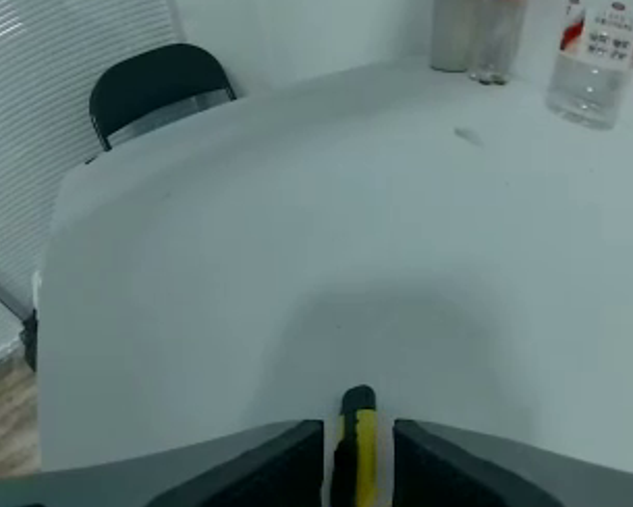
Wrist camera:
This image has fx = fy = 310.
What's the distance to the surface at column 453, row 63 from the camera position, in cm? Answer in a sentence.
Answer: The surface at column 453, row 63 has a depth from the camera of 42.8 cm.
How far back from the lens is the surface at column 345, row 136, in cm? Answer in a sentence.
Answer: The surface at column 345, row 136 lies at roughly 31.4 cm from the camera.
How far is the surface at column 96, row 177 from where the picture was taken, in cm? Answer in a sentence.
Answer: From the viewpoint of this photo, the surface at column 96, row 177 is 35.9 cm away.
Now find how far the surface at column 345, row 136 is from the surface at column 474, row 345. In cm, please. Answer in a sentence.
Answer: Taking depth into account, the surface at column 474, row 345 and the surface at column 345, row 136 are 24.7 cm apart.
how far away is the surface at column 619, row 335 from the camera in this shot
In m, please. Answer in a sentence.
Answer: The camera sees the surface at column 619, row 335 at a depth of 0.121 m.
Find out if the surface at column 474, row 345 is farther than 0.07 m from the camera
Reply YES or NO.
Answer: YES
